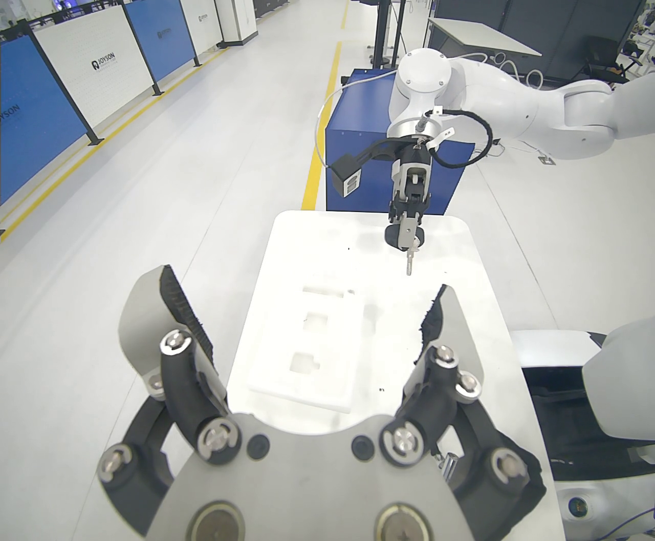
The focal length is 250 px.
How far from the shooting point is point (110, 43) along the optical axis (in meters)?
2.503

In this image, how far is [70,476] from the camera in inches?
33.93

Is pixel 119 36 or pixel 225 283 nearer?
pixel 225 283

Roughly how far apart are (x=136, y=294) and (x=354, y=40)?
6.378 metres

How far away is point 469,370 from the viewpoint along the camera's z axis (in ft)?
0.270

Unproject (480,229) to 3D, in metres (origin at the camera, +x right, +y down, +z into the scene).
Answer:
(1.091, -0.299, 1.570)

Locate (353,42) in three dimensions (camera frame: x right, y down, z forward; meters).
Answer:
(0.762, -4.407, 4.418)

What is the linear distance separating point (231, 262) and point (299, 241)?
2.867 feet

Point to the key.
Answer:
[409,267]

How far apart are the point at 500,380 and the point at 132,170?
2900 mm

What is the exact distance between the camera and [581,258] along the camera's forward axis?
139.1 cm

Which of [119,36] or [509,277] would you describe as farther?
[119,36]

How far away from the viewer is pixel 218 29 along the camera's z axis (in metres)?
4.545

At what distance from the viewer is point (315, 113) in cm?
264.6

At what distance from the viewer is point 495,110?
13.86 inches

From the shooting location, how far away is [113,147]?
2471 mm

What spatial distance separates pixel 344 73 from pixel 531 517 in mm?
4449

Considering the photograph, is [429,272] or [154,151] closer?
[429,272]
